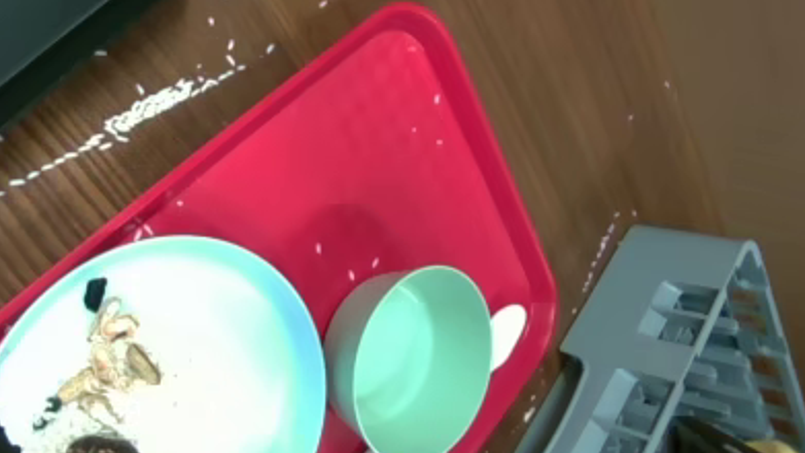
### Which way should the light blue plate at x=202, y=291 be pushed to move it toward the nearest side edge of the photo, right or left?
left

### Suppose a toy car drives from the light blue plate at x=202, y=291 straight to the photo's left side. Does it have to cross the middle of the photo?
no

